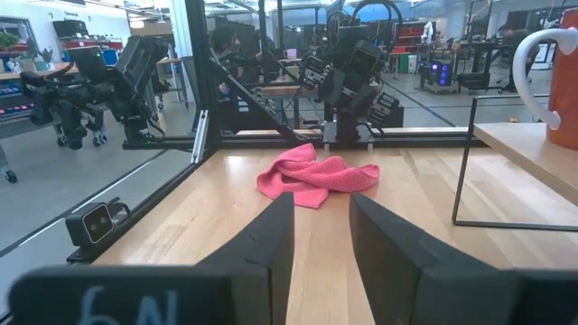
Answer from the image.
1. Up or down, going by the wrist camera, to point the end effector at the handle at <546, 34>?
up
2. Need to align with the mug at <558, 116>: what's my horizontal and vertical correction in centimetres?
24.1 centimetres right, 0.1 centimetres up
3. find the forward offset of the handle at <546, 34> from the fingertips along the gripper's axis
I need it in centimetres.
18.2 centimetres
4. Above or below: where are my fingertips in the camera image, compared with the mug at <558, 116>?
below
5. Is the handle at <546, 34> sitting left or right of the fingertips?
right
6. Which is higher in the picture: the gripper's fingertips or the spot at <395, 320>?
the gripper's fingertips
